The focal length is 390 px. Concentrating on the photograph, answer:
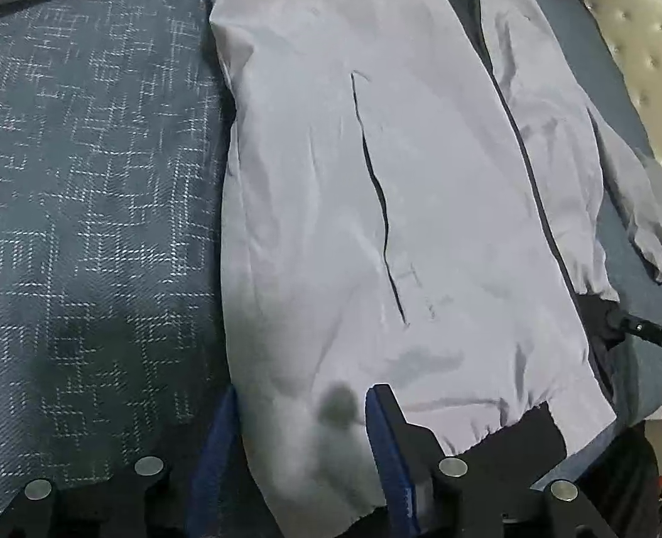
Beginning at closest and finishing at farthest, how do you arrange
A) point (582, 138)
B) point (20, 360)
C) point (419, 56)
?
point (20, 360) → point (419, 56) → point (582, 138)

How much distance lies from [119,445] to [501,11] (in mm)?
555

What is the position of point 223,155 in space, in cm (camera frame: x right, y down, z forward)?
(-4.6, -5.0, 15.9)

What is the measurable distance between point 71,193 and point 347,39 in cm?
16.9

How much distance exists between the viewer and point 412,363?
0.522 ft

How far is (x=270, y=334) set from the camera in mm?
132

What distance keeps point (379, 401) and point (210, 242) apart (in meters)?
0.090

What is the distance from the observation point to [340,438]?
0.132m

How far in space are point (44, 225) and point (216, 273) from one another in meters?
0.072

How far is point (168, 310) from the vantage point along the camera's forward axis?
135 millimetres

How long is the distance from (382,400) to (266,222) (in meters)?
0.074

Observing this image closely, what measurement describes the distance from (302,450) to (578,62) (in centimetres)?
88.6

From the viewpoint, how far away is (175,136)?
0.497ft

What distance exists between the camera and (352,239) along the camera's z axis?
159 millimetres

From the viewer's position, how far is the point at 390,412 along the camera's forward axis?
0.100 meters

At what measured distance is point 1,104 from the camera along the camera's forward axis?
0.106 metres

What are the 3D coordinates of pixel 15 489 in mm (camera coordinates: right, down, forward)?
(-109, 76, 84)

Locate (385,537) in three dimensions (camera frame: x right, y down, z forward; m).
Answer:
(0.026, 0.114, 0.136)

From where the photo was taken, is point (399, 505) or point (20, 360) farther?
point (20, 360)

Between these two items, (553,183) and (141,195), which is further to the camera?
(553,183)

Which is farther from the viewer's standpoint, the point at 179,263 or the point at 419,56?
the point at 419,56

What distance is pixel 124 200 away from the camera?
13.5 cm

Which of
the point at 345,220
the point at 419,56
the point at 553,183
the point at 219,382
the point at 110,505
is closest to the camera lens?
the point at 110,505
